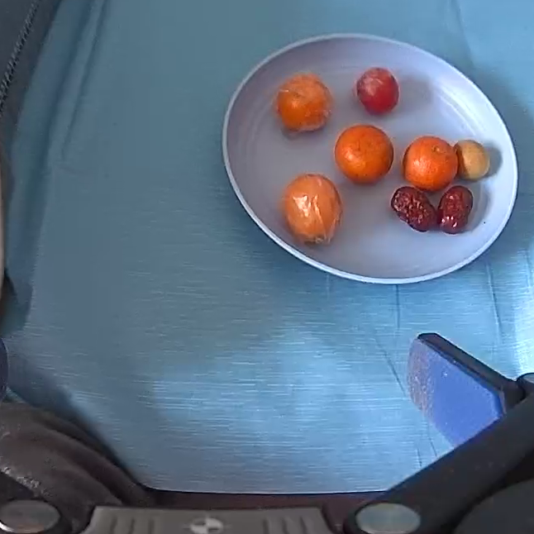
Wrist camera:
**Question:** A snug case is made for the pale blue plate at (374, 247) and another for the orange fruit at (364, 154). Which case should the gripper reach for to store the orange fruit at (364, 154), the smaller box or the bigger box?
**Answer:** the smaller box

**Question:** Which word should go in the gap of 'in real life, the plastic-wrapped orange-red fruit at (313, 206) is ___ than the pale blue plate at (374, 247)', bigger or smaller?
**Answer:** smaller

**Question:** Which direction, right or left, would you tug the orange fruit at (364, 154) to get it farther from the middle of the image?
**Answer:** right

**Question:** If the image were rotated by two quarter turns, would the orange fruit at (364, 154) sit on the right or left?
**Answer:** left

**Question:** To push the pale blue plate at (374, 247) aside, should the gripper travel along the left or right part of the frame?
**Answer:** right

